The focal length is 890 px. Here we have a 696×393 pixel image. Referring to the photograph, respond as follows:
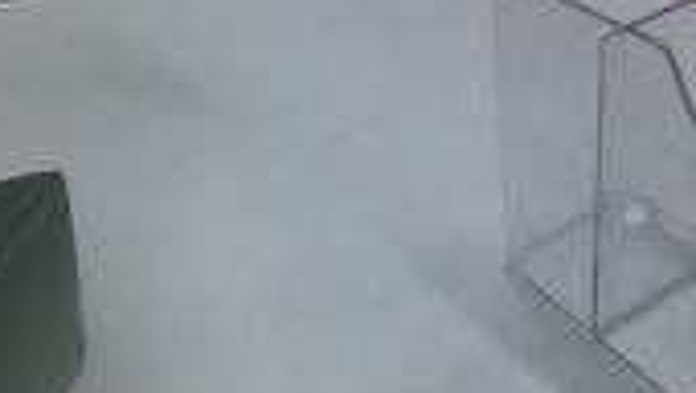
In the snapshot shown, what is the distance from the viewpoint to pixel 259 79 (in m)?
0.390

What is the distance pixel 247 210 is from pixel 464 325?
95mm

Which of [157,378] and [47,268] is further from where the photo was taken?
[157,378]

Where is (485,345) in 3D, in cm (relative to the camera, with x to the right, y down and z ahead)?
(3.9, 4.1, 24.9)

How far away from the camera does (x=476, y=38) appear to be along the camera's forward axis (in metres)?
0.396

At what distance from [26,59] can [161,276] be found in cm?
19.2

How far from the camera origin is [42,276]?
0.249ft

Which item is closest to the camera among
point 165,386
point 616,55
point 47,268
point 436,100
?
point 47,268

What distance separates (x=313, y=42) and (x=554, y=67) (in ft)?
0.713

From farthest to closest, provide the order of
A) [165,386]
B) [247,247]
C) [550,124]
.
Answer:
1. [247,247]
2. [165,386]
3. [550,124]

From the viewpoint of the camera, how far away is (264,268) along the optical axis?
289 mm

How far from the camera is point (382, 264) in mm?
284

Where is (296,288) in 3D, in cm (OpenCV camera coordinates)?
(-1.5, 2.8, 28.0)

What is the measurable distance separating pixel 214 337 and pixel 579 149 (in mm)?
121

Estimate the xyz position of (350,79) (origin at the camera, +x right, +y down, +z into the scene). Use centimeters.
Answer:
(0.2, -5.0, 38.0)

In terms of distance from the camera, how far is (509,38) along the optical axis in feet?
0.718

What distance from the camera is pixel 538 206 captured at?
240 millimetres

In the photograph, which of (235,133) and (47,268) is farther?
(235,133)

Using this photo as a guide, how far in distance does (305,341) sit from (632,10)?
0.132m

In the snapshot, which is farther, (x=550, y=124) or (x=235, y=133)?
(x=235, y=133)

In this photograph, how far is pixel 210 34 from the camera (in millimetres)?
431

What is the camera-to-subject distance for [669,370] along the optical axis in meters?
0.218
